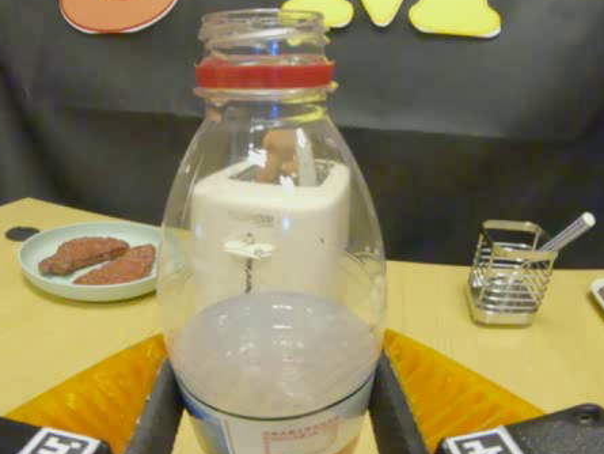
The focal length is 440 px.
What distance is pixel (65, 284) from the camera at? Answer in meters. 0.393 m, roughly.
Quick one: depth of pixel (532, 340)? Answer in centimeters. Roughly 36.8 cm from the viewpoint.
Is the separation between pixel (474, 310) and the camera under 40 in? yes
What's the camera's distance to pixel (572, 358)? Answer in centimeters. 33.5 cm.
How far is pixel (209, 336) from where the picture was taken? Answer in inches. Close to 3.9 in.
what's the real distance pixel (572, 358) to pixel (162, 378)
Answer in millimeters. Close to 370 mm.
